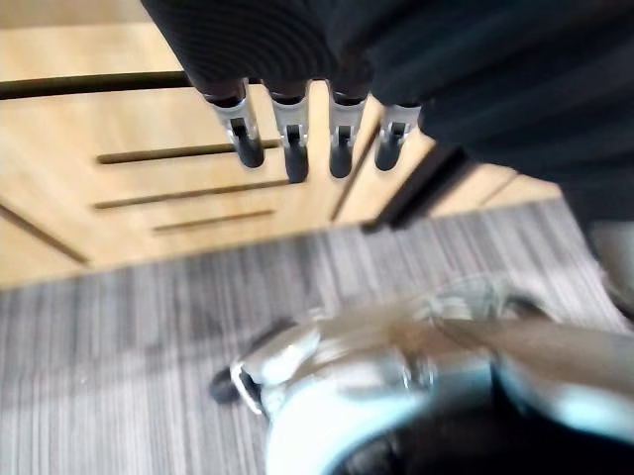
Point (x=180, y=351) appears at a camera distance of 673 mm.
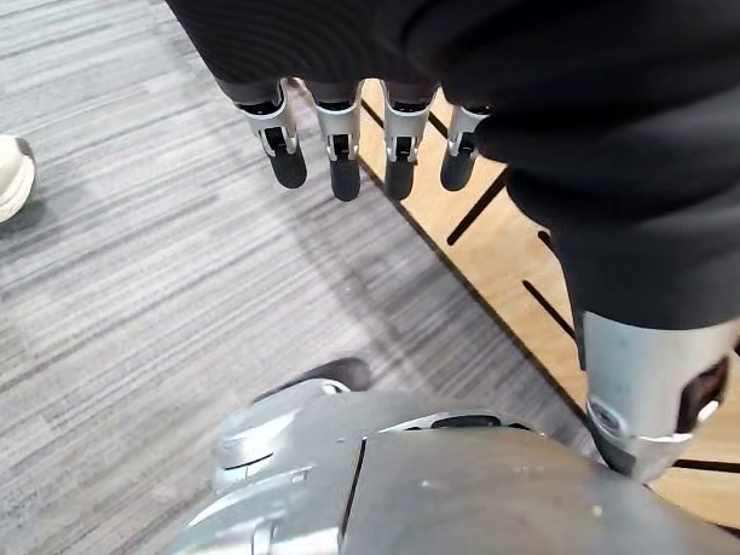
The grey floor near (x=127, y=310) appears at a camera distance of 593 mm.
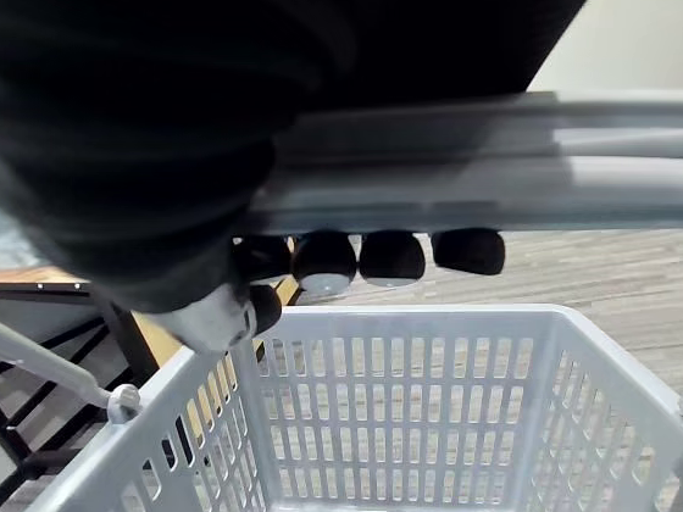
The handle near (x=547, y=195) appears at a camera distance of 73 mm.
